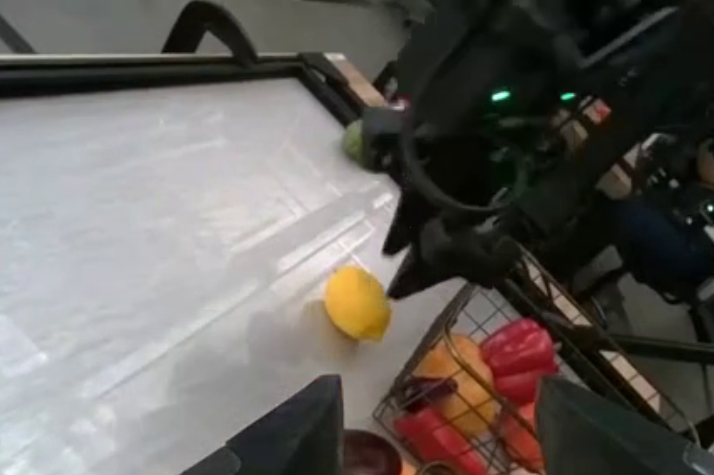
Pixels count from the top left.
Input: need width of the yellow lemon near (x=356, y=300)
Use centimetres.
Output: 6.5
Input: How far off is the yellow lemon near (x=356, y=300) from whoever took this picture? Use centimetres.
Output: 47.2
